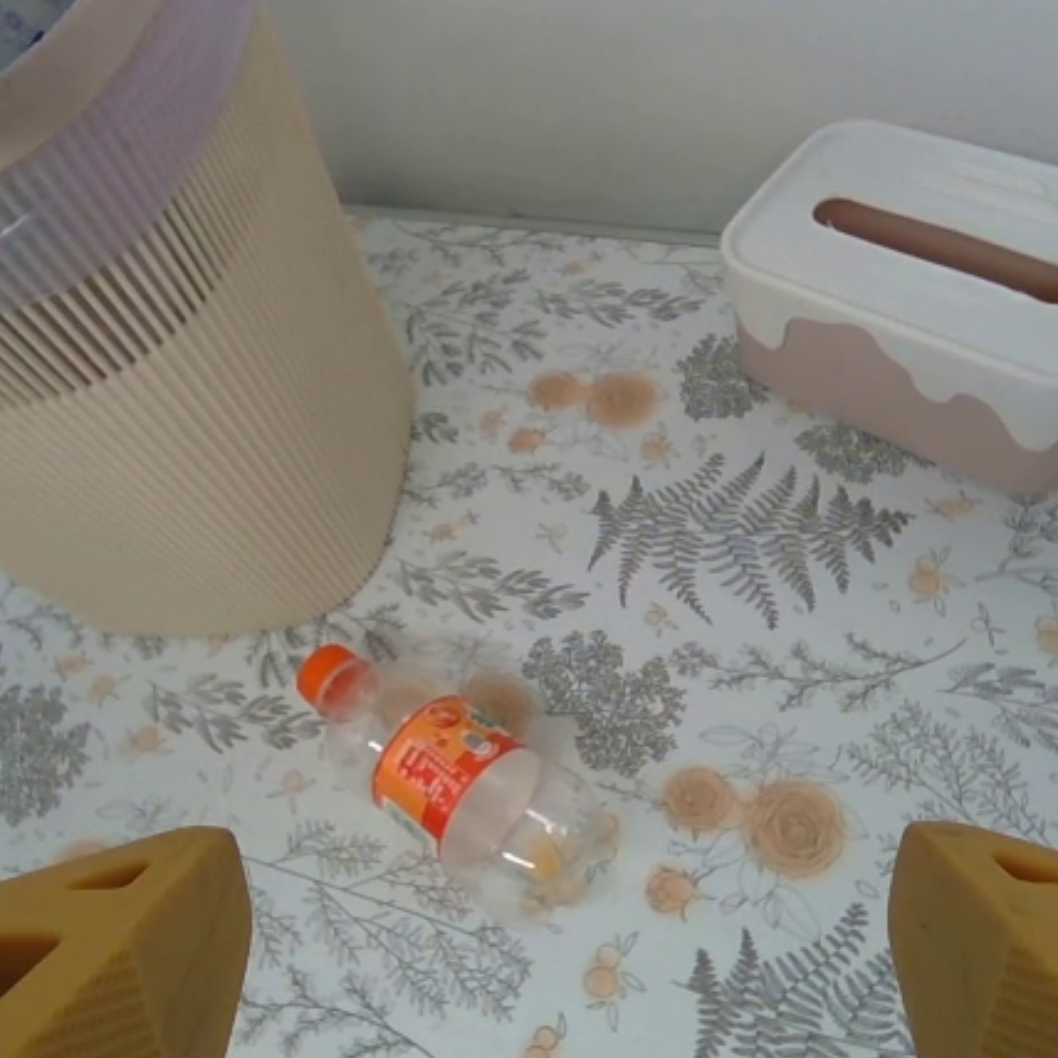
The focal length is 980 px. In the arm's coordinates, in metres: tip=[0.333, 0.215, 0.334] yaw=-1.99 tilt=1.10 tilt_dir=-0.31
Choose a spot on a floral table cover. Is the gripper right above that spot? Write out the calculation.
Floral table cover: at (799, 643)
Spot straight below the gripper: below the image
Error right in the image ≈ 0.038 m
Error up in the image ≈ 0.188 m
Image right, in the arm's axes = (cos(yaw), sin(yaw)) = (cos(-1.99), sin(-1.99)) = (-0.407, -0.913)
Image up, in the arm's axes = (-sin(yaw), cos(yaw)) = (0.913, -0.407)
Move = error right · image right + error up · image up = 0.038 · (-0.407, -0.913) + 0.188 · (0.913, -0.407) = (0.156, -0.111) m
Target = tip + move = (0.333, 0.215) + (0.156, -0.111) = (0.489, 0.104) m
Distance to move = √(0.156² + (-0.111)²) = 0.191 m
Lined up (within 0.02 m)? 0.191 ≥ 0.02, so no
